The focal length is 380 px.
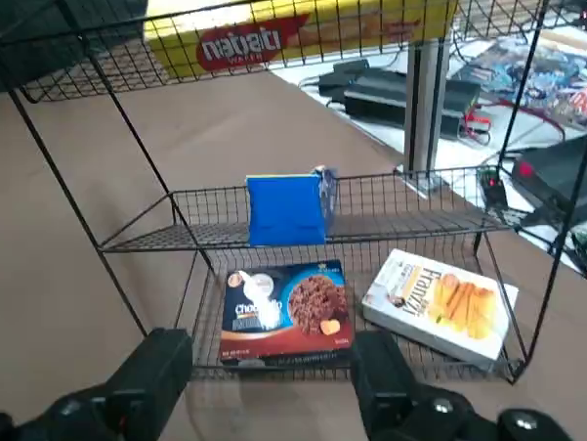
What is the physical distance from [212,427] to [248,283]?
175 mm

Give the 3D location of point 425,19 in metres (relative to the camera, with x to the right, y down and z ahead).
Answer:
(0.079, -0.121, 0.225)

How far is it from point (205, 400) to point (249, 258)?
214mm

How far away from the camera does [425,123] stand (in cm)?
55.6

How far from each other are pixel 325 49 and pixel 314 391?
1.237 feet

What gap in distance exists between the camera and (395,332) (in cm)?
47.5

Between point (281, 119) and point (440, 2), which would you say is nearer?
point (440, 2)

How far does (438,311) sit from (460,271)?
6.5cm

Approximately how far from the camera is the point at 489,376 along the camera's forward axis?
426mm

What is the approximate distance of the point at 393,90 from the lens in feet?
2.518

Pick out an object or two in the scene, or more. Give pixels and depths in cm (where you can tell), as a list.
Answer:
- black wire snack shelf (138, 239)
- yellow wafer box (303, 16): 22.8 cm
- red-and-black cookie pack (285, 310): 46.2 cm
- cream-orange flat box (440, 306): 44.2 cm

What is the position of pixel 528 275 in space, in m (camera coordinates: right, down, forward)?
(0.316, 0.074, 0.501)

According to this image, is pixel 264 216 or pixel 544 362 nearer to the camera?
pixel 264 216

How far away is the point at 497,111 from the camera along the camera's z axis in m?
0.744

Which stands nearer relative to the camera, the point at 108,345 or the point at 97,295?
the point at 108,345

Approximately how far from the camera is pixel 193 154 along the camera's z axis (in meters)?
0.827

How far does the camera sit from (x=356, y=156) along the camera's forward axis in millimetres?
728

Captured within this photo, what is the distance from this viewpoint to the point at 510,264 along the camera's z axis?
1.698 feet
